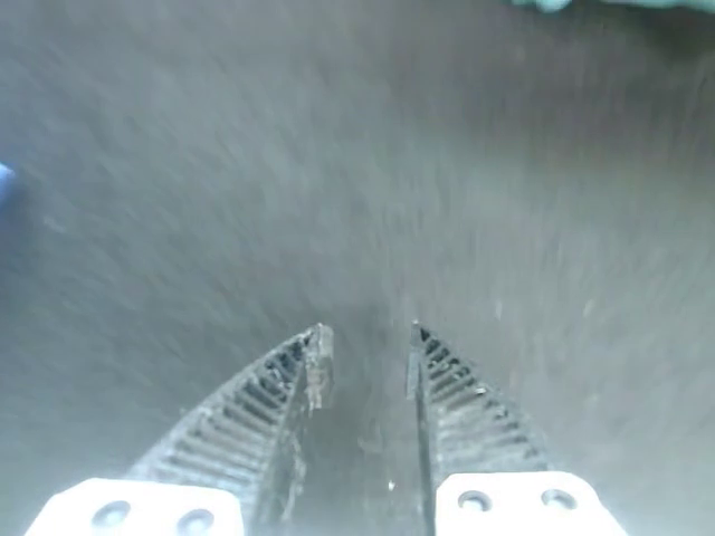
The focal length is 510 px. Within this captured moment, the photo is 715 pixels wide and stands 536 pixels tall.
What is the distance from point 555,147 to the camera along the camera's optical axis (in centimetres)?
16.7

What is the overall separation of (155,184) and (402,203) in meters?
0.077

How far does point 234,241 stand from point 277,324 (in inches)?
1.14

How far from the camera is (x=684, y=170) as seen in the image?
0.553 feet

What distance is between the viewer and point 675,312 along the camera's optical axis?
16.2 cm

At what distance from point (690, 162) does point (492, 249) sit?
74mm

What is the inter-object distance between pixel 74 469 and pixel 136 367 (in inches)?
1.29

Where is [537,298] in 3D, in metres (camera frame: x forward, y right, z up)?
(0.160, 0.058, -0.013)

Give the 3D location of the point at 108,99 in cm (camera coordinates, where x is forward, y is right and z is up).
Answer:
(16.0, -7.7, 5.0)

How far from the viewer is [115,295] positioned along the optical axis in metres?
0.153

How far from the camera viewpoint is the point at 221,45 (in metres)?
0.165

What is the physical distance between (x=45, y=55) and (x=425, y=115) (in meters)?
0.122

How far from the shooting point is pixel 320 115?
0.164 metres

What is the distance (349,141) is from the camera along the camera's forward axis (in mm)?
164

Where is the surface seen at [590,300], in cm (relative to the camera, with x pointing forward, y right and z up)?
(16.1, 7.5, -1.3)

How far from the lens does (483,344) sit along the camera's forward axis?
0.158 metres

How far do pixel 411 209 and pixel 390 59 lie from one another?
50mm

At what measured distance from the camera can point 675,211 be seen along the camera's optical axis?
0.546 ft
